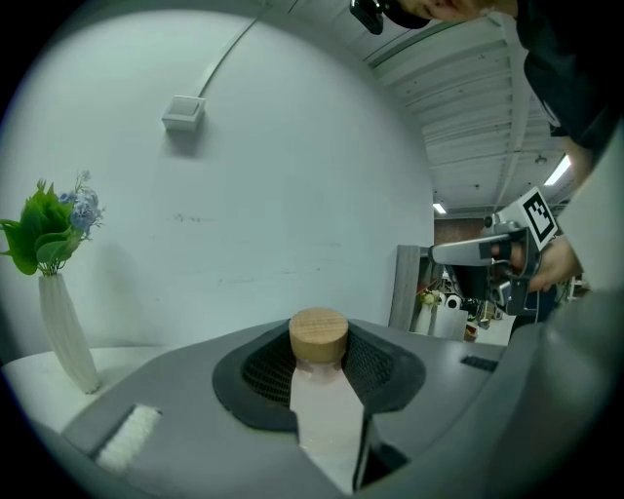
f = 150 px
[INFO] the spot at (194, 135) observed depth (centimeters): 25.0
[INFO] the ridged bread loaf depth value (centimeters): No ridged bread loaf in view
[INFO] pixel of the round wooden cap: (318, 335)
